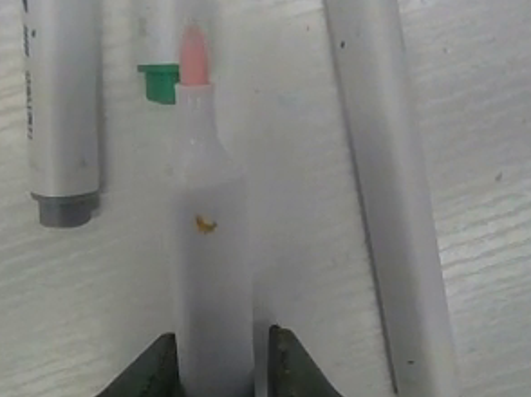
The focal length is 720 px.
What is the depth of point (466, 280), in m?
0.148
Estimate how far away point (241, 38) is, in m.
0.134
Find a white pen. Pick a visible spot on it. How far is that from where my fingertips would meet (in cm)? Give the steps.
Where the fingertips would meet: pixel (225, 350), depth ≈ 14.9 cm
White pen: pixel (365, 27), depth ≈ 13.3 cm
Forward = object depth - fingertip depth = 13.3 - 14.9 = -1.6 cm
Right of the fingertips ≈ 2.7 cm
Down from the fingertips ≈ -6.2 cm
Distance = sqrt(forward^2 + right^2 + down^2) = sqrt((-1.6)^2 + 2.7^2 + (-6.2)^2) = 6.9 cm
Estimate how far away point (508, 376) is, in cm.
15.5
